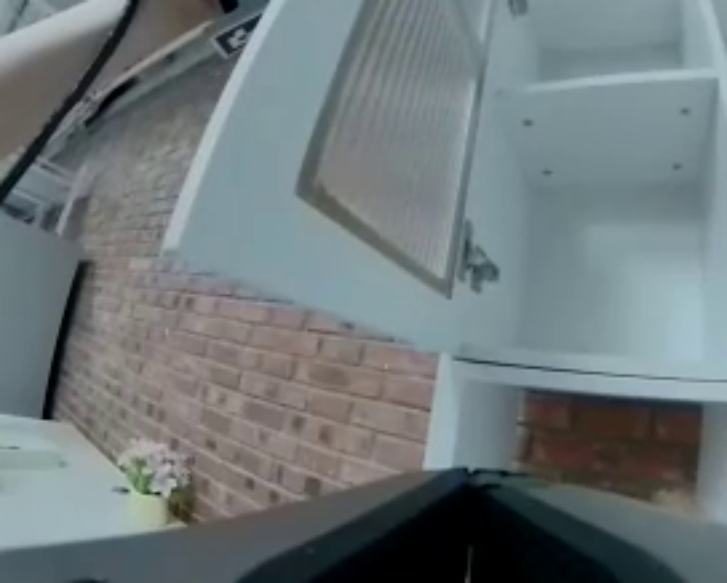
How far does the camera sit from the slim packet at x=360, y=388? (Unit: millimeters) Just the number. Can't see any slim packet.
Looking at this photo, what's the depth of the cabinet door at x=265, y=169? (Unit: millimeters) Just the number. 211
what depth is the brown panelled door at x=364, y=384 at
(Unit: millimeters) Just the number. Brown panelled door not found.
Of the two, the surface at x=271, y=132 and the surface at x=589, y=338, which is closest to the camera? surface at x=271, y=132
